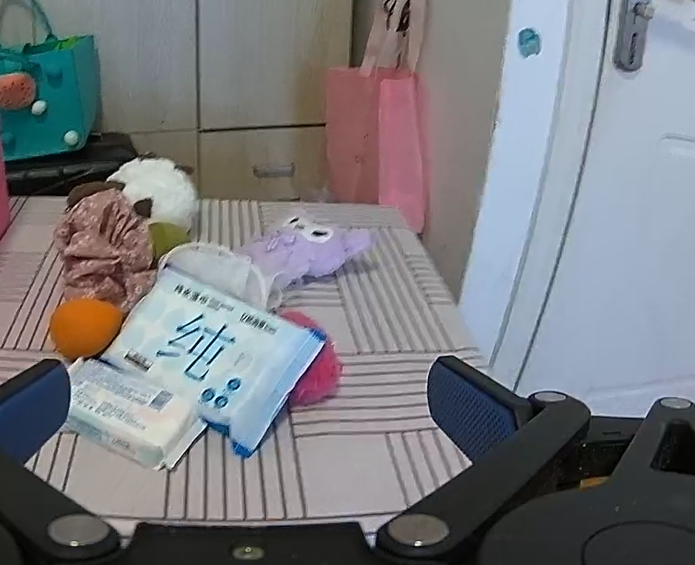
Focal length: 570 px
Between the purple plush at (309, 241) and the spot at (665, 286), the lens is nearest to the purple plush at (309, 241).
From where the picture was taken, the orange ball at (83, 326) is about thirty-five centimetres away.
Of the smaller pack at (129, 407) and the pink floral cloth at (102, 244), the one nearer the lens is the smaller pack.
As the crow flies, the orange ball at (83, 326) to the purple plush at (309, 241) is nineteen centimetres.
